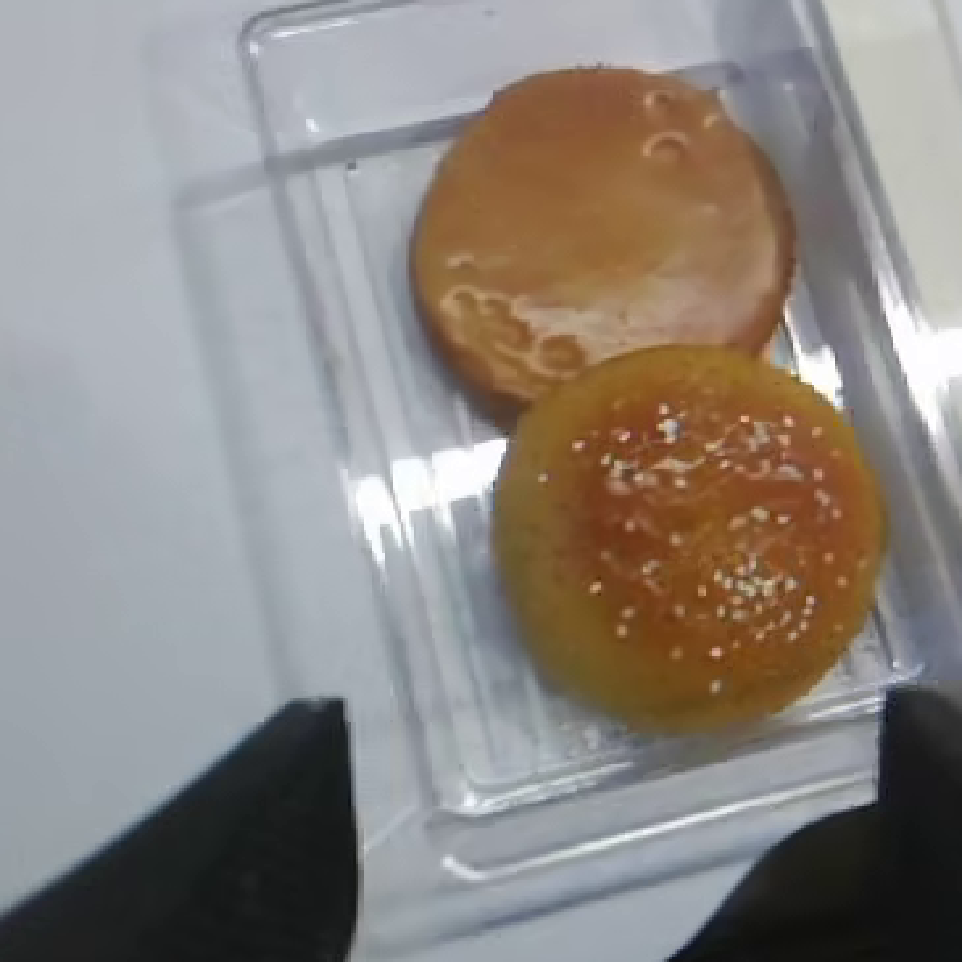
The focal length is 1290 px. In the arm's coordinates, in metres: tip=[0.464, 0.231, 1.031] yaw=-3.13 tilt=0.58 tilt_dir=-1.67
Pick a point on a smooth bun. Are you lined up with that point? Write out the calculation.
Smooth bun: pixel (602, 235)
Spot straight below the gripper: (539, 812)
Offset right in the image ~ 0.014 m
Offset up in the image ~ 0.140 m
Image right, in the arm's axes = (cos(yaw), sin(yaw)) = (cos(-3.13), sin(-3.13)) = (-1.000, -0.012)
Image up, in the arm's axes = (-sin(yaw), cos(yaw)) = (0.012, -1.000)
Move = offset right * image right + offset up * image up = 0.014 * (-1.000, -0.012) + 0.140 * (0.012, -1.000) = (-0.012, -0.140) m
Goal = tip + move = (0.464, 0.231) + (-0.012, -0.140) = (0.452, 0.091) m
Length of the move = sqrt((-0.012)**2 + (-0.140)**2) = 0.141 m
Lined up (within 0.02 m)? 0.141 >= 0.02, so no
